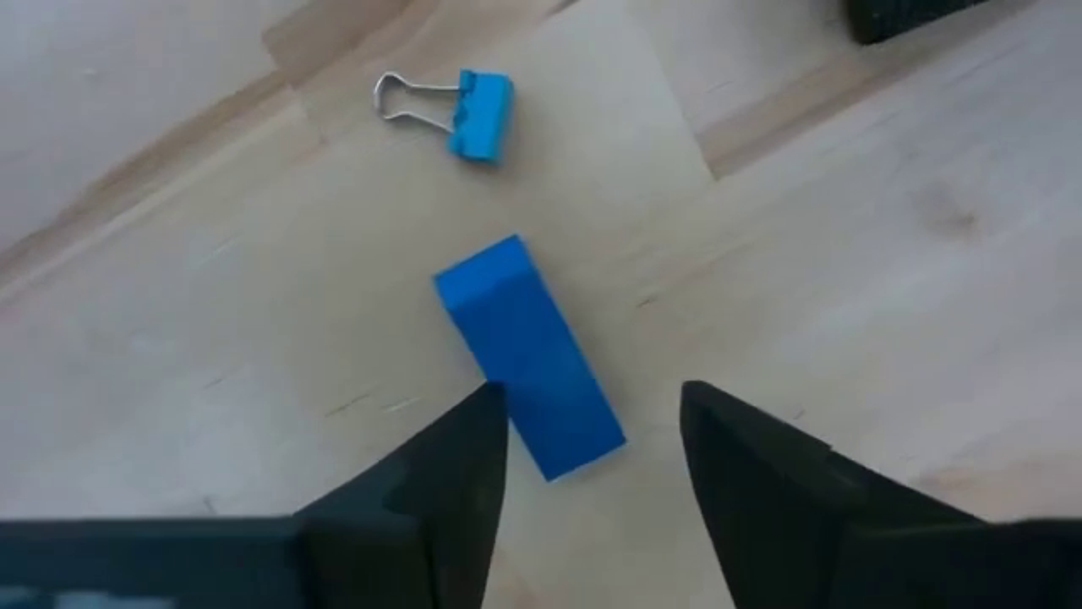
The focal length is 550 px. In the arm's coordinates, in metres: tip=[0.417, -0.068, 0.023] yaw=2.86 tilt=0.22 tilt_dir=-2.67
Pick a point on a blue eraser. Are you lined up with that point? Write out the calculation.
Blue eraser: pixel (528, 354)
Where the gripper would land: (596, 405)
Error right in the picture ~ -0.014 m
Error up in the picture ~ 0.012 m
Picture right, in the arm's axes = (cos(yaw), sin(yaw)) = (cos(2.86), sin(2.86)) = (-0.961, 0.278)
Picture up, in the arm's axes = (-sin(yaw), cos(yaw)) = (-0.278, -0.961)
Move = error right * picture right + error up * picture up = -0.014 * (-0.961, 0.278) + 0.012 * (-0.278, -0.961) = (0.010, -0.015) m
New position = tip + move = (0.417, -0.068) + (0.010, -0.015) = (0.427, -0.083) m
Distance to move = sqrt(0.010**2 + (-0.015)**2) = 0.018 m
Lined up (within 0.02 m)? 0.018 < 0.02, so yes
